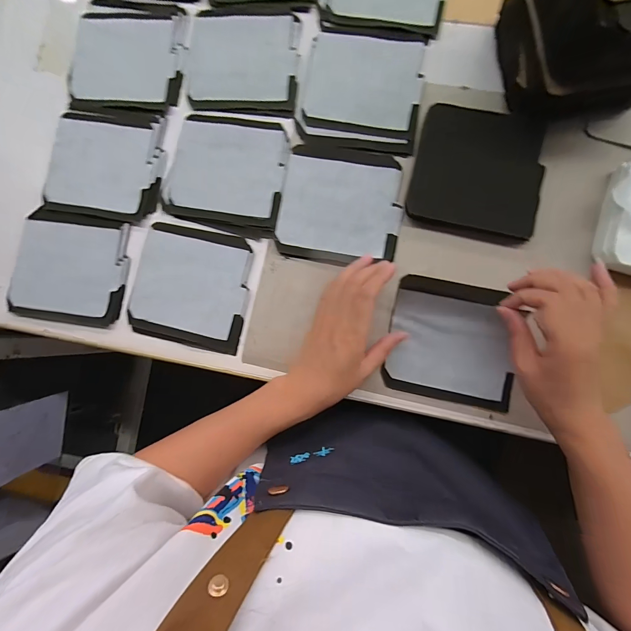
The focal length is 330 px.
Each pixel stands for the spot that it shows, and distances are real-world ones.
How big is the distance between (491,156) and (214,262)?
1.101 feet

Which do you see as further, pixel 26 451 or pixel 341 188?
pixel 26 451

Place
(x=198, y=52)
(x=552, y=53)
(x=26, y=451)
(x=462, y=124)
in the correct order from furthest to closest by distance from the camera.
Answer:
1. (x=26, y=451)
2. (x=198, y=52)
3. (x=462, y=124)
4. (x=552, y=53)

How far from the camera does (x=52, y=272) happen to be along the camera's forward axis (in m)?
0.409

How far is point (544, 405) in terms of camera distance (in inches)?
11.62

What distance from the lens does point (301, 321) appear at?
1.260 feet

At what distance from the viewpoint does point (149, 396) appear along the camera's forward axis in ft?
3.913

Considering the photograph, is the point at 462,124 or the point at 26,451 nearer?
the point at 462,124

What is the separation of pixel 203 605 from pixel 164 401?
118.1 centimetres

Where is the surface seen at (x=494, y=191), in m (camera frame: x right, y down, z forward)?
(0.194, -0.134, 0.360)

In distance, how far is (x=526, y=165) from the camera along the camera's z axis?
1.170 ft

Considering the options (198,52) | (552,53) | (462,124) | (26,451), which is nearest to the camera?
(552,53)

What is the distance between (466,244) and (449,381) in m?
0.160

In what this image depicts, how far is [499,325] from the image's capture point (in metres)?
0.355

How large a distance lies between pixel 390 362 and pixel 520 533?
180 mm

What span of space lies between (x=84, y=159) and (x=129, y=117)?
0.252 ft

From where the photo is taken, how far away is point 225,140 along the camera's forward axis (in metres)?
0.403

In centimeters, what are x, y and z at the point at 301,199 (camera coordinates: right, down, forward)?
(-1.7, -13.7, 39.1)

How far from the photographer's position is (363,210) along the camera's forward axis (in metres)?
0.387

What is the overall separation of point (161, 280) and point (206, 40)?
307mm

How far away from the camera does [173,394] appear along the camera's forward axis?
123.9 cm

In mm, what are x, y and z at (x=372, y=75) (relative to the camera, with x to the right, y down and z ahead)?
(68, -284, 394)

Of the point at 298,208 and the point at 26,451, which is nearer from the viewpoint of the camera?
the point at 298,208
